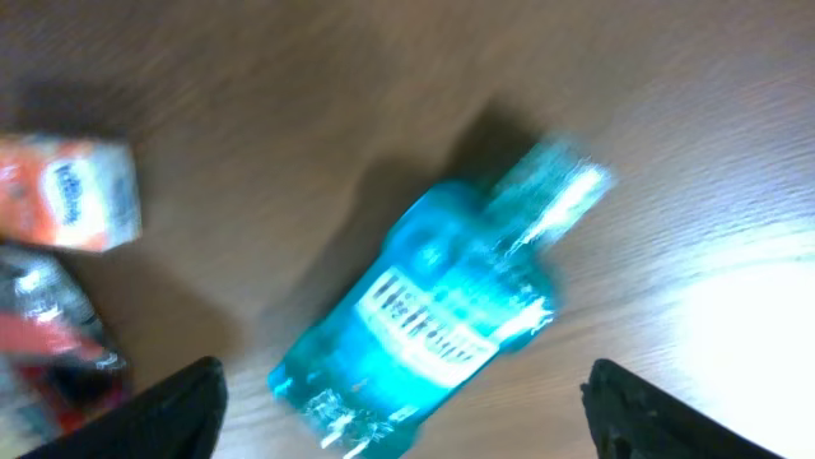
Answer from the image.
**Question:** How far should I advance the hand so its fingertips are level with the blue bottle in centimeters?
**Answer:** 6.5 centimetres

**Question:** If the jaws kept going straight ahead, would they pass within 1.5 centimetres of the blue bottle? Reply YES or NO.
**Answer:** NO

